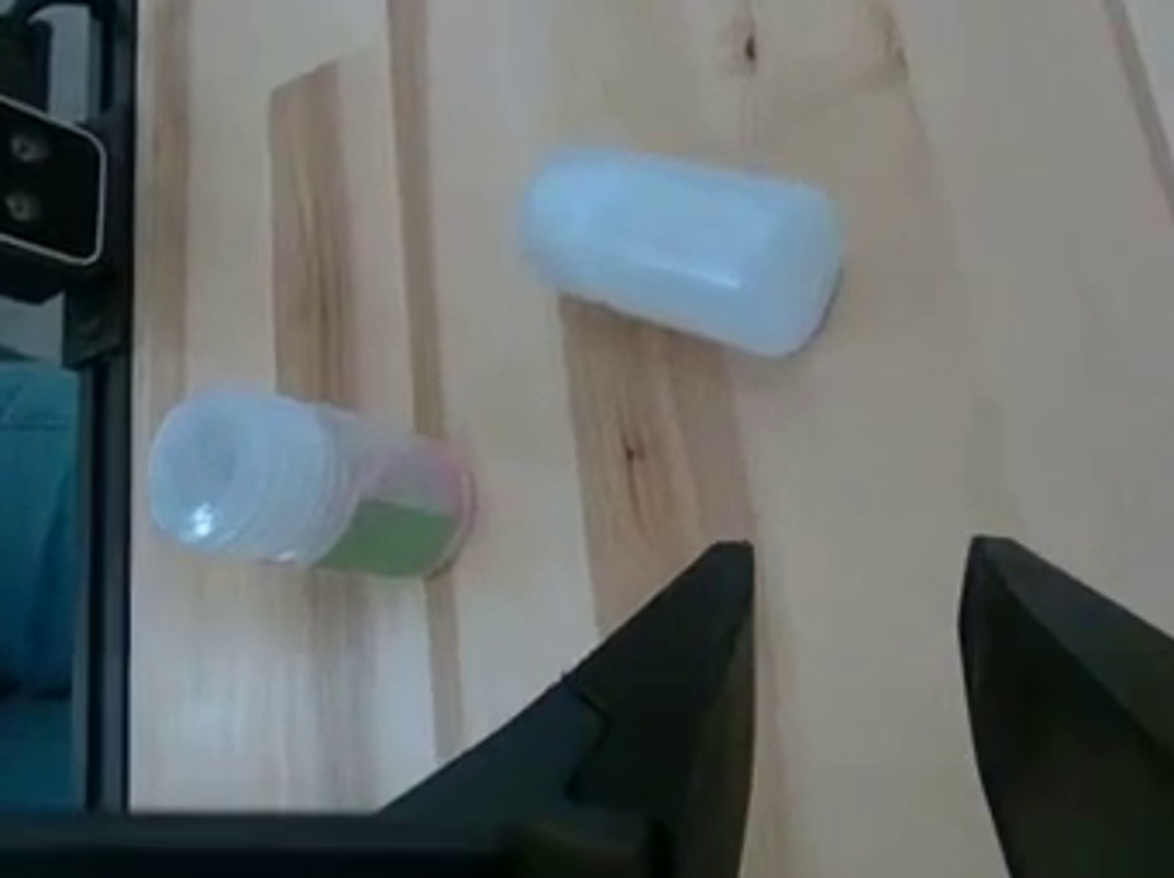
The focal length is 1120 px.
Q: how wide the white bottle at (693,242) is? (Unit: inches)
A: Approx. 1.2 in
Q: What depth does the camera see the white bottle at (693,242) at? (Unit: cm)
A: Approx. 21.1 cm
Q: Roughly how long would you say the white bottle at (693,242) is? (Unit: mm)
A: Approx. 65 mm
